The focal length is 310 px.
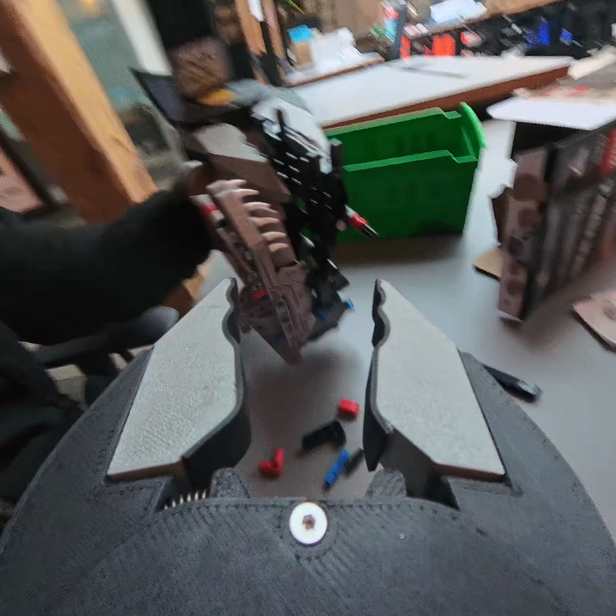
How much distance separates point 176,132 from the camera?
0.225m

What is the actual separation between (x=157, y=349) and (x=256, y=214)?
0.085 meters

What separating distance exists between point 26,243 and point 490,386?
0.433m

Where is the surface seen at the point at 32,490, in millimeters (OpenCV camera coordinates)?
(-51, 34, 57)

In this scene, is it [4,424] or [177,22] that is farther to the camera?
[4,424]

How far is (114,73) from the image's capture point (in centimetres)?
366.2

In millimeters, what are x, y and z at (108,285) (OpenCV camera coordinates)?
(-223, -25, 346)

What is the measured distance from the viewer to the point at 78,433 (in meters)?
0.067

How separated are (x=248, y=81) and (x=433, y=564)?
0.319 m

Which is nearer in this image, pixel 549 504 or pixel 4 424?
pixel 549 504

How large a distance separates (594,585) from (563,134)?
350mm

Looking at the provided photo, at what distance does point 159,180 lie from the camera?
12.937ft

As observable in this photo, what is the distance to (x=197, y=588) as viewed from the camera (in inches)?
1.68

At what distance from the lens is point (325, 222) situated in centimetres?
17.1

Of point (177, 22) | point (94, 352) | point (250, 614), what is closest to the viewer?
point (250, 614)

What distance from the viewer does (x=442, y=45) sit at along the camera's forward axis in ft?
12.140

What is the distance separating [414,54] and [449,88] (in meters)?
4.791

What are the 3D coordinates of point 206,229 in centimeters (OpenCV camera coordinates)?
(-10.9, -8.4, 33.4)

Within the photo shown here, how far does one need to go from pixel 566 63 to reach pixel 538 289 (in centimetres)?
74.1

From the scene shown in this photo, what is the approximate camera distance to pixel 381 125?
50.5 centimetres

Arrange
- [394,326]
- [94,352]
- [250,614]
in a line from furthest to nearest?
[94,352]
[394,326]
[250,614]

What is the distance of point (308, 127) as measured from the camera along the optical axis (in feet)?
0.624

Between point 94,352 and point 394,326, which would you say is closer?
point 394,326
